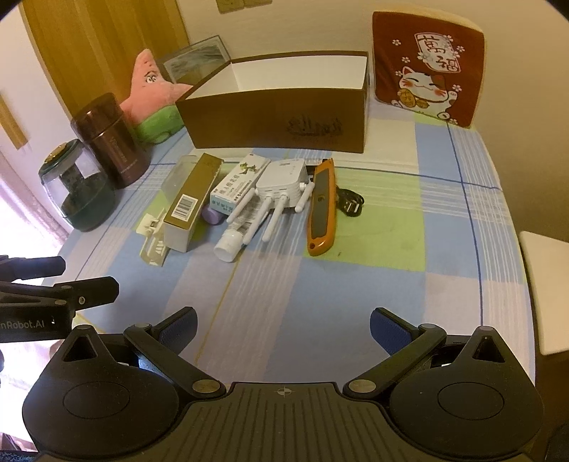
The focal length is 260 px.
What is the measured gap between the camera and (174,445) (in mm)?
36

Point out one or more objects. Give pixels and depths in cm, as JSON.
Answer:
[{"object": "black coiled strap", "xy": [350, 204], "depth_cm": 32.2}, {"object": "orange utility knife", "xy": [322, 209], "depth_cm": 32.0}]

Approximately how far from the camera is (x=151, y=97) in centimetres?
47.6

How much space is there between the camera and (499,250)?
0.265 m

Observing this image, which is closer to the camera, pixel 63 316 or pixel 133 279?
pixel 63 316

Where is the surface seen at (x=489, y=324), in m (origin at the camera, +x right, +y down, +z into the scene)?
(0.226, 0.087, 0.219)

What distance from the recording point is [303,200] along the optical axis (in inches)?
12.85

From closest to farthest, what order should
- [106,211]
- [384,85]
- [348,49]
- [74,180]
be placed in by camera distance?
[74,180] < [106,211] < [384,85] < [348,49]

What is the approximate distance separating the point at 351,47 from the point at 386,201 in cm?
55.2

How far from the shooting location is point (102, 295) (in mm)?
147

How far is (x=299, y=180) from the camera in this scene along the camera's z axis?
338 mm

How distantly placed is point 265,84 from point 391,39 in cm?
33.1

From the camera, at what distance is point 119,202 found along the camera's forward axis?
463 millimetres

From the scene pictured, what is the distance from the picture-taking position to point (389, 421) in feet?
0.145

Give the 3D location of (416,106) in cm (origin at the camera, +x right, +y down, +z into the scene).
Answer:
(28.3, -29.9, 45.9)

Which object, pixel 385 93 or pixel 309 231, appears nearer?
pixel 309 231

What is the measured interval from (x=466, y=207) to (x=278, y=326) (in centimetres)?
30.9

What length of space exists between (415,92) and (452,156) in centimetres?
17.2
